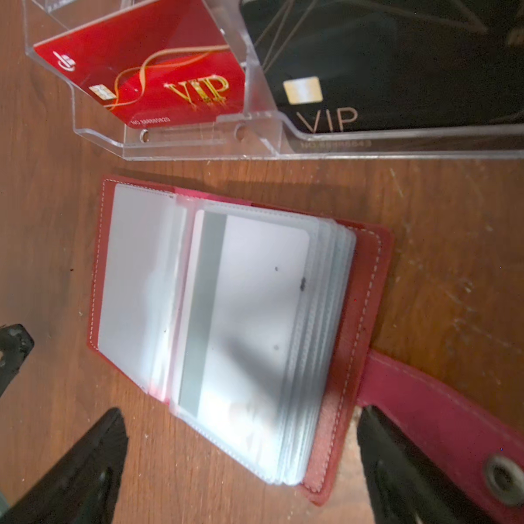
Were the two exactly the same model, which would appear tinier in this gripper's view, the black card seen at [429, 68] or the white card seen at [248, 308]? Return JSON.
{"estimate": "the white card"}
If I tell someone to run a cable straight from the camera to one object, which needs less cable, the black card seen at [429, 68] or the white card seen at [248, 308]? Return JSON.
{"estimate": "the black card"}
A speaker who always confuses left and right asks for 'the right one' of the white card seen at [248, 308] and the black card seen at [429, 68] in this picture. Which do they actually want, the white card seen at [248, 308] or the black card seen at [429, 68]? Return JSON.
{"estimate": "the white card"}
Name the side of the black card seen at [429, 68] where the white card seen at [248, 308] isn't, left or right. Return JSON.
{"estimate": "right"}
